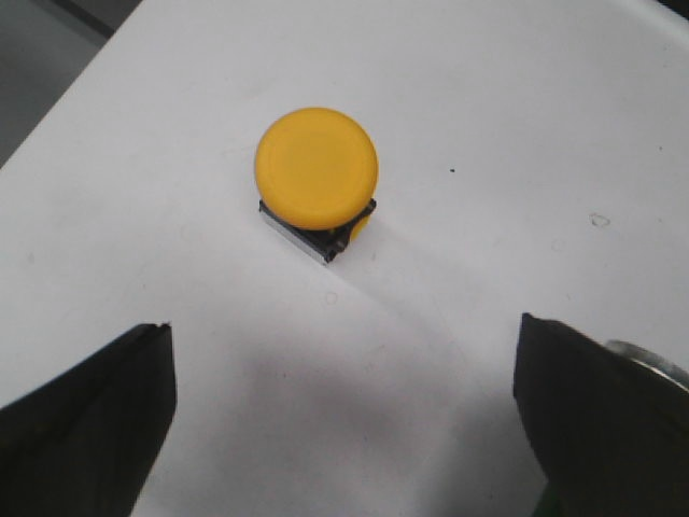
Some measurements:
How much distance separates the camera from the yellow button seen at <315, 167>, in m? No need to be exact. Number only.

0.16

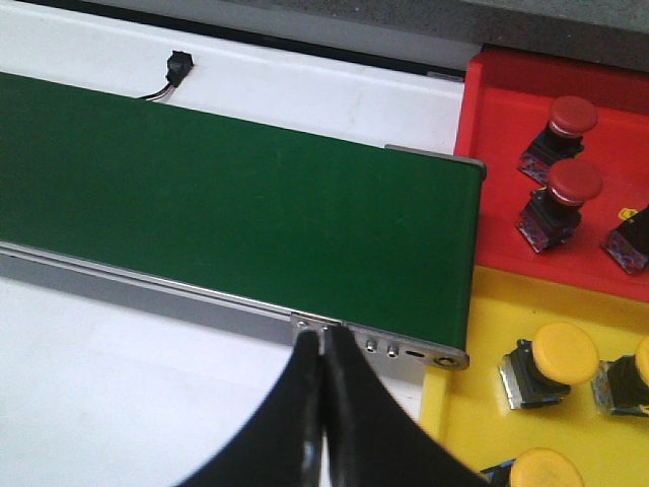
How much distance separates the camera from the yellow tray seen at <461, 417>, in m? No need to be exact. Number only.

0.35

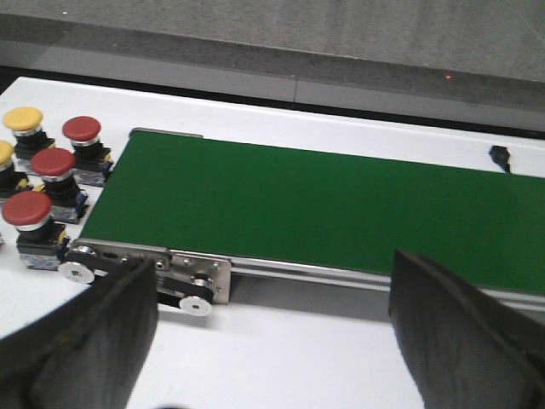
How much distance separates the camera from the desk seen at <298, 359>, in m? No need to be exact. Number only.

0.36

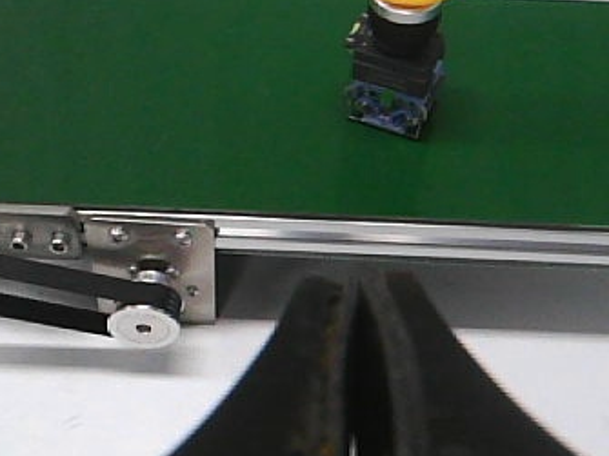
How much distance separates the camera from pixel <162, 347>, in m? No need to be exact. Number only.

0.39

